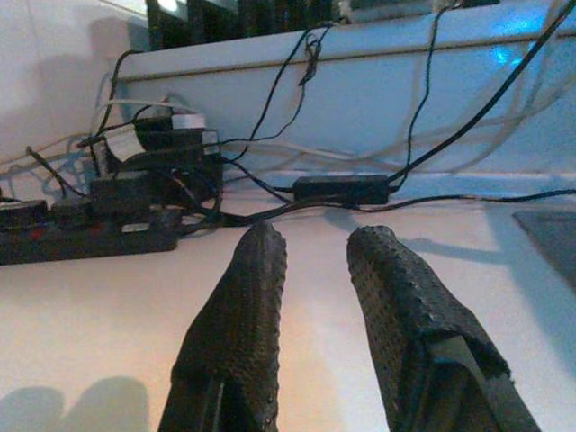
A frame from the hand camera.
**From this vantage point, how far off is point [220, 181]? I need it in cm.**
~57.2 cm

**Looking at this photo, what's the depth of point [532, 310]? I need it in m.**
~0.224 m

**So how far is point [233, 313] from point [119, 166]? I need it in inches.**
~20.0 in

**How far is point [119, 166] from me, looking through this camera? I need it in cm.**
~50.9 cm

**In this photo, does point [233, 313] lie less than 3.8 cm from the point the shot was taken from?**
Nope

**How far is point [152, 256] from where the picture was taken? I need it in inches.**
~13.5 in

